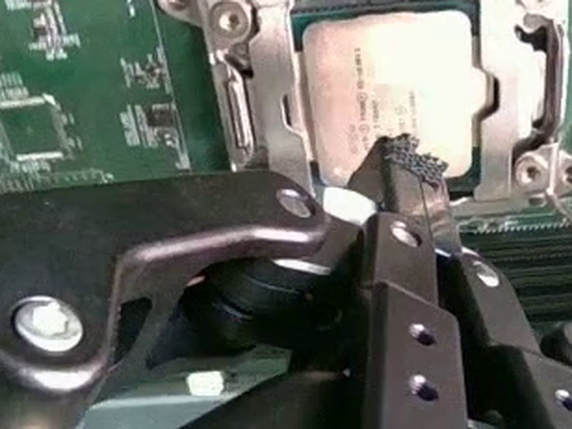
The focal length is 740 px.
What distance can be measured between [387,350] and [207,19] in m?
0.108

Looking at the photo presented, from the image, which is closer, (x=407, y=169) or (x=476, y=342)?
(x=476, y=342)

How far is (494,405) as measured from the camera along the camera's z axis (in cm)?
9.6

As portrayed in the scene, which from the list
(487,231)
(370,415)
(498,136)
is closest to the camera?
(370,415)

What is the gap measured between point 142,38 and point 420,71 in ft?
0.220

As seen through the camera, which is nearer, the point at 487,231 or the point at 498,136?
the point at 498,136

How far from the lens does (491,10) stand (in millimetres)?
161

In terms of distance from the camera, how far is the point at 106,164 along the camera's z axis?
0.652 ft

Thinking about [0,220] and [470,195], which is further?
[470,195]

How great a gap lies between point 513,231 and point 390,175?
7.1 centimetres

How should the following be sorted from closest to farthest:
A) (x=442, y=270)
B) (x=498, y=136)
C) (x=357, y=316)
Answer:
1. (x=357, y=316)
2. (x=442, y=270)
3. (x=498, y=136)

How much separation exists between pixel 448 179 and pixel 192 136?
0.067 m

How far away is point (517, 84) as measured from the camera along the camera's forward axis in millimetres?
169

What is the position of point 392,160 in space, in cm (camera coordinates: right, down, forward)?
(2.2, -1.1, 15.0)

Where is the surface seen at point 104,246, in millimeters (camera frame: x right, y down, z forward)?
(-21, 4, 86)

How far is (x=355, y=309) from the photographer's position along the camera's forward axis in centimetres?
10.0

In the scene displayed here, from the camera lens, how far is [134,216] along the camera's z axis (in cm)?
9.3

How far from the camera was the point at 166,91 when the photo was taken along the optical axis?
0.612 ft

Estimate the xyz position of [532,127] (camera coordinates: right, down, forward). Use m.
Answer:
(0.062, -0.022, 0.182)

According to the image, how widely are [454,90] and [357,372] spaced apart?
0.103 meters

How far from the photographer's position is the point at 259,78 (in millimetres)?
175

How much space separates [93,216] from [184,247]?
12mm

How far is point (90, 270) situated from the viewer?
81 millimetres
